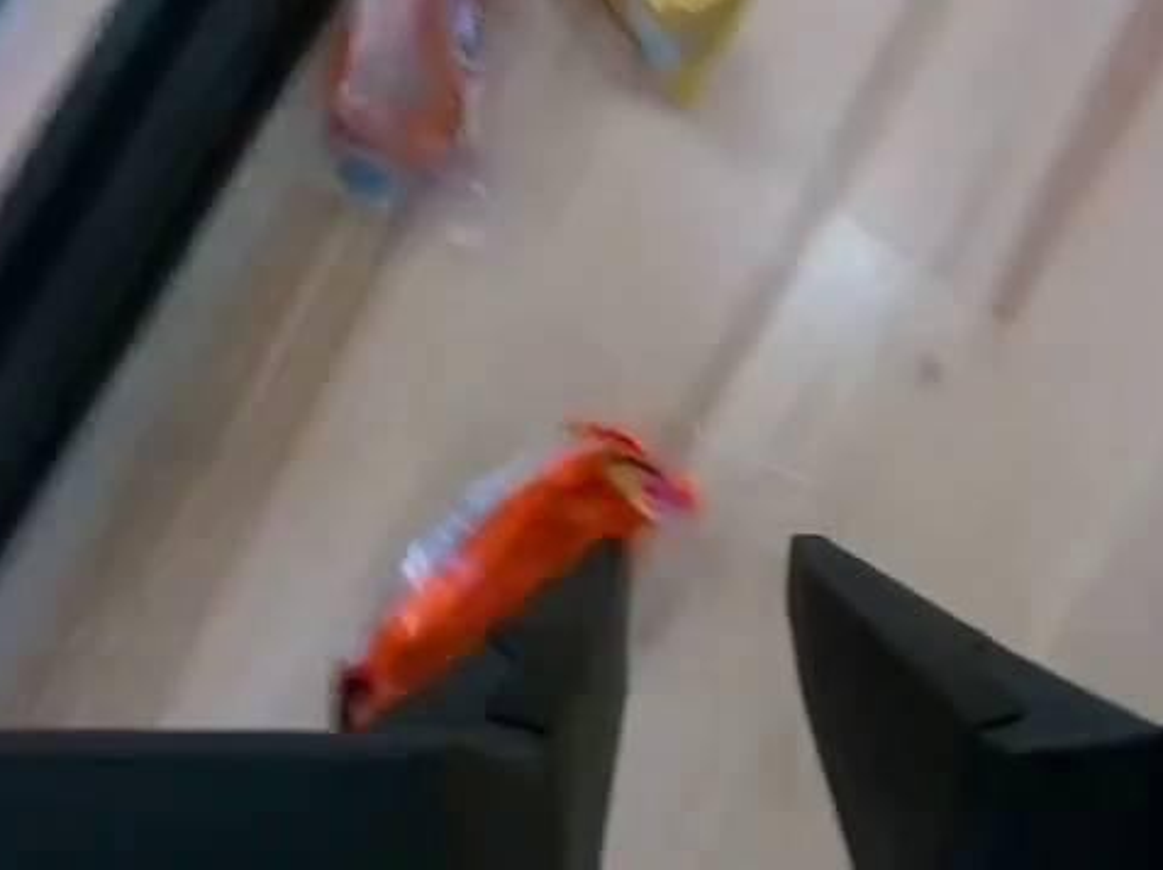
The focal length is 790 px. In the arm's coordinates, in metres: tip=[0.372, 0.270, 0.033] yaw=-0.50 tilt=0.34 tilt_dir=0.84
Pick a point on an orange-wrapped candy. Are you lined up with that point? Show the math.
Orange-wrapped candy: at (588, 495)
Spot straight below the gripper: (683, 533)
Offset right in the image: about -0.018 m
Offset up in the image: about 0.008 m
Image right, in the arm's axes = (cos(yaw), sin(yaw)) = (cos(-0.50), sin(-0.50)) = (0.878, -0.479)
Image up, in the arm's axes = (-sin(yaw), cos(yaw)) = (0.479, 0.878)
Move = offset right * image right + offset up * image up = -0.018 * (0.878, -0.479) + 0.008 * (0.479, 0.878) = (-0.012, 0.016) m
New position = tip + move = (0.372, 0.270) + (-0.012, 0.016) = (0.360, 0.286) m
Length of the move = sqrt((-0.012)^2 + 0.016^2) = 0.02000 m
Lined up (within 0.02 m)? 0.02000 >= 0.02, so no
